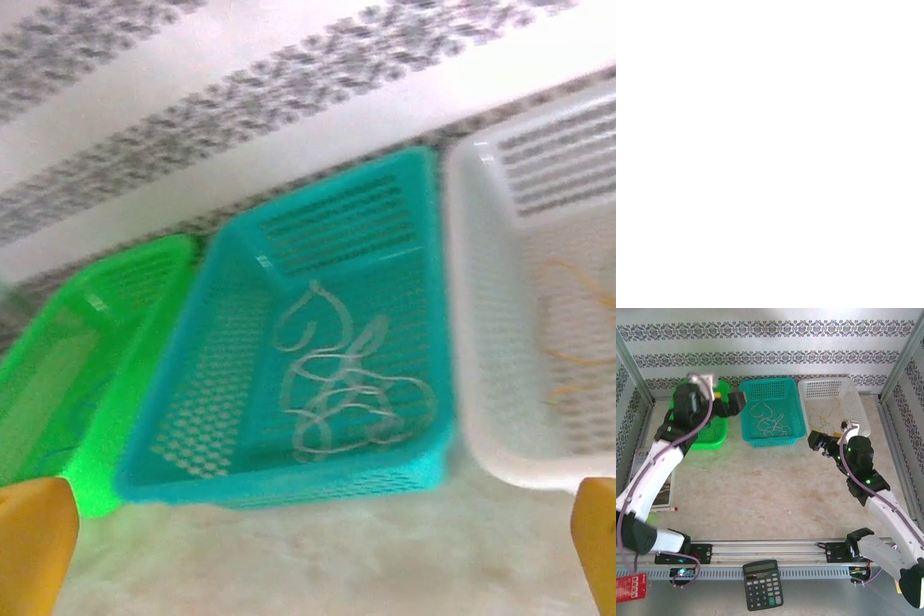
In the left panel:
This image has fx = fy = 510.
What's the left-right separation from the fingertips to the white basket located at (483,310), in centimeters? 11.0 centimeters to the right
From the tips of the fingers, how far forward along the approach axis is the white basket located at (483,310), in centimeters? about 24.2 centimeters
